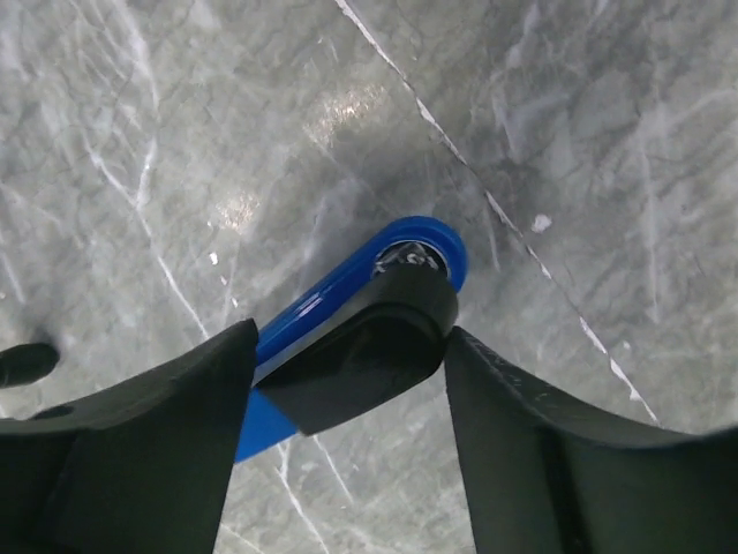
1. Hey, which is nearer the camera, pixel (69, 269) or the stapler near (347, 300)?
the stapler near (347, 300)
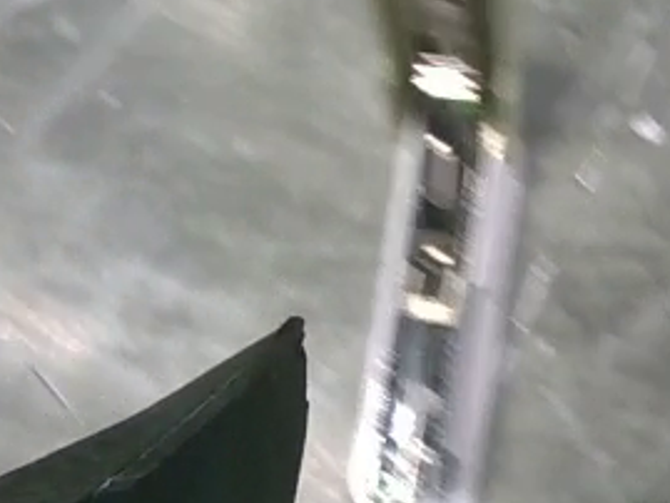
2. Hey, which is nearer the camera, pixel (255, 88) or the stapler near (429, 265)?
the stapler near (429, 265)
